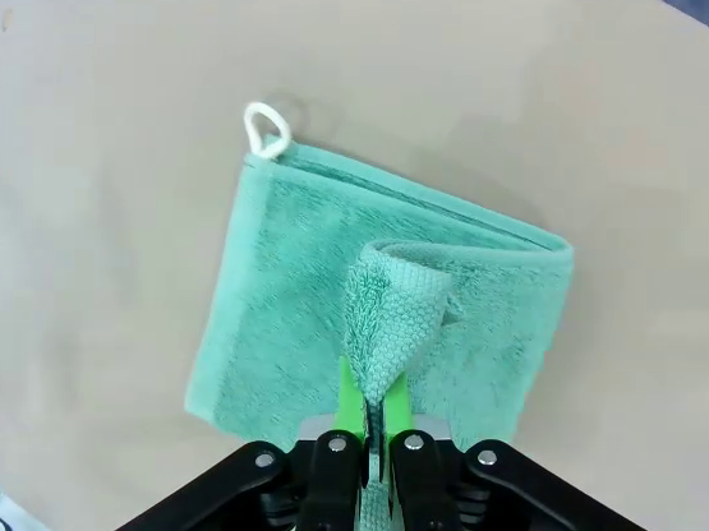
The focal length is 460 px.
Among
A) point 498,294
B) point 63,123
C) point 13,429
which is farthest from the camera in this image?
point 13,429

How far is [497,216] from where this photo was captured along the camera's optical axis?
22.3 centimetres

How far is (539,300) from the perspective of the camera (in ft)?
0.719

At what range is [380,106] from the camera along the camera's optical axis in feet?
0.742

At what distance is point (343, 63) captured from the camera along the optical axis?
22.5 cm

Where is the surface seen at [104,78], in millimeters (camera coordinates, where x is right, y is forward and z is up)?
(-161, 251, 119)

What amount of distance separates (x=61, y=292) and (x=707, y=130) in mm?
429

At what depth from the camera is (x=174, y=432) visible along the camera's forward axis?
0.300 m

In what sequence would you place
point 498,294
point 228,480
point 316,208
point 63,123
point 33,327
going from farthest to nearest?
point 33,327
point 63,123
point 316,208
point 498,294
point 228,480

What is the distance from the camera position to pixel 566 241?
8.74 inches

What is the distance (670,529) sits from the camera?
247 mm

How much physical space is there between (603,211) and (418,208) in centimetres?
9.8

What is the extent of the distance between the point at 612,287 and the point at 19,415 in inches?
19.23

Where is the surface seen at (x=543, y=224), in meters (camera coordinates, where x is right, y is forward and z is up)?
(0.096, 0.223, 0.021)

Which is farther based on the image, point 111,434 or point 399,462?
point 111,434

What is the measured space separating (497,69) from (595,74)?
5.3 centimetres

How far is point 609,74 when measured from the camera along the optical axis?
200mm

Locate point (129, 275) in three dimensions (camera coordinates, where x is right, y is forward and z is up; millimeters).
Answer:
(-145, 277, -7)

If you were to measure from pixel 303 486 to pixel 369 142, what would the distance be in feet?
0.581

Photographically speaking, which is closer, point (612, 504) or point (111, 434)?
point (612, 504)

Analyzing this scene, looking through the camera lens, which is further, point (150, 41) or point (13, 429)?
point (13, 429)

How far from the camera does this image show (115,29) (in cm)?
24.3

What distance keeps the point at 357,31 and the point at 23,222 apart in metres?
0.277
